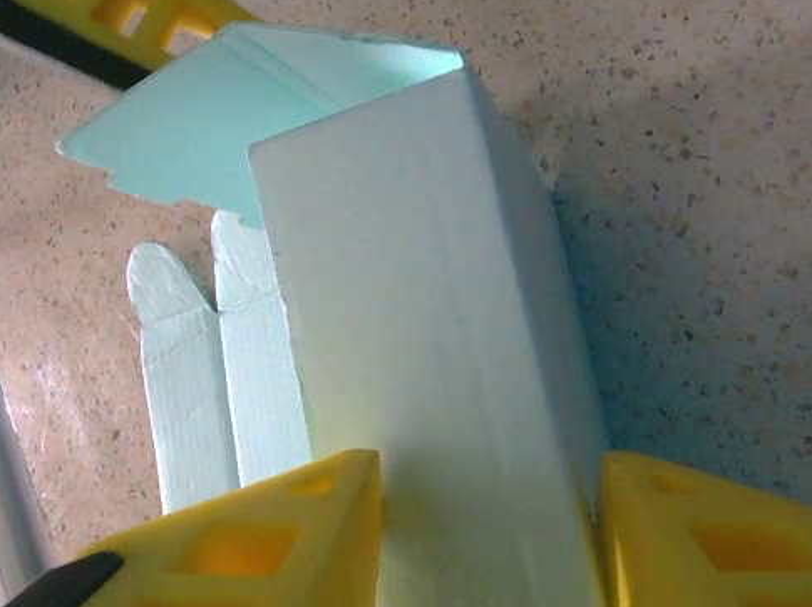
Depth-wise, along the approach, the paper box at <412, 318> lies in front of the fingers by 0.013 m.
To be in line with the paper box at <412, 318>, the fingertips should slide 0.012 m to the left.
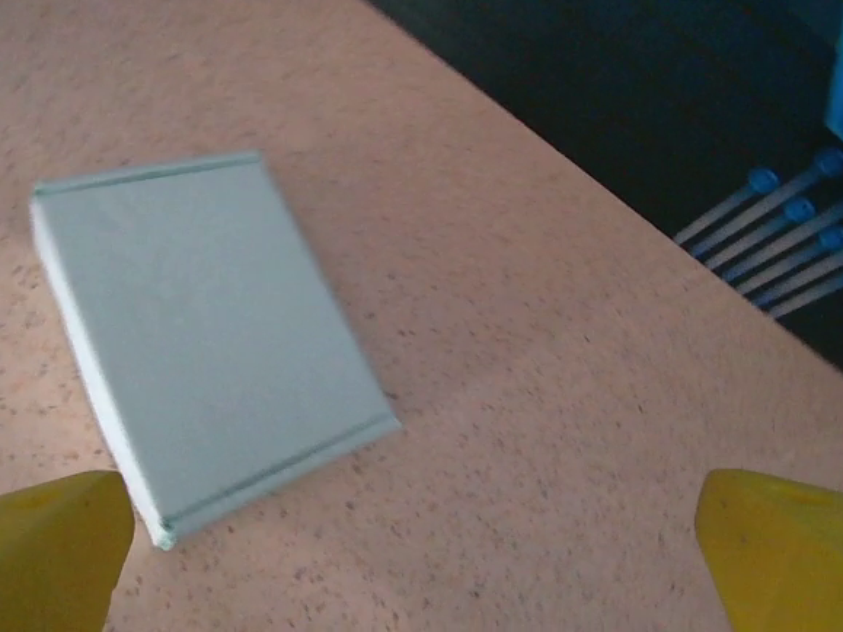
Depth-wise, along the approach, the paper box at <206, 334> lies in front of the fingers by 0.130 m.
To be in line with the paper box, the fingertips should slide 0.082 m to the left.
